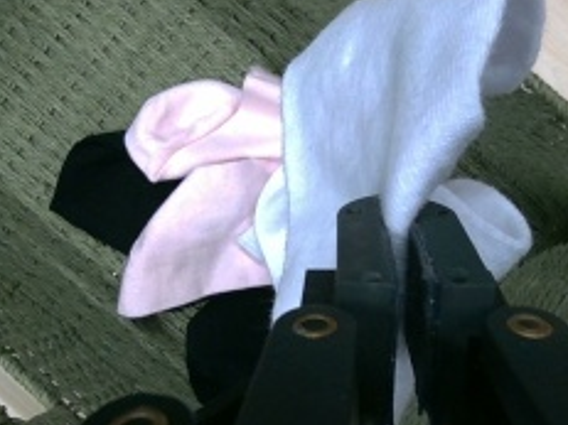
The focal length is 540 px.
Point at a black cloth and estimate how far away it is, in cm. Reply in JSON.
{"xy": [109, 200], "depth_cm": 32.1}
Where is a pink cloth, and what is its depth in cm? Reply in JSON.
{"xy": [202, 136], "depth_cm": 31.3}
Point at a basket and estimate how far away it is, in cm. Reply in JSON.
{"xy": [15, 23], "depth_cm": 33.7}
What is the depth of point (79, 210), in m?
0.320
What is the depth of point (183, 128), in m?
0.314
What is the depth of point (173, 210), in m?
0.292
